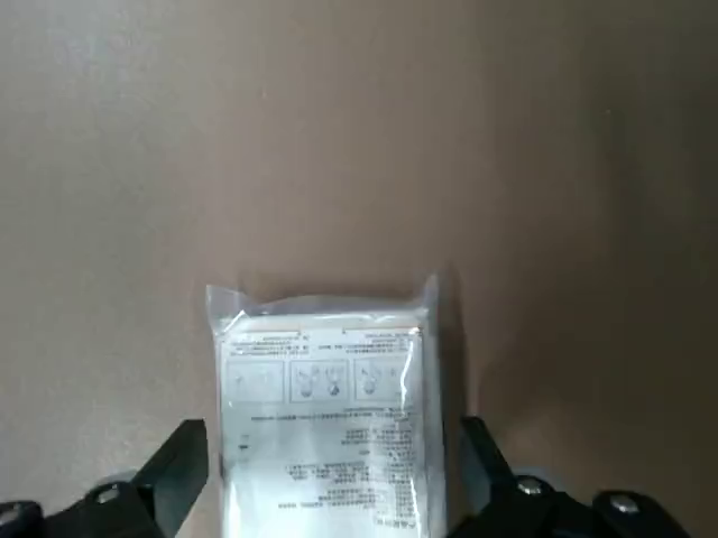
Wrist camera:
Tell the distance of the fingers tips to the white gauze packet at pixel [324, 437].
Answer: 1.7 cm
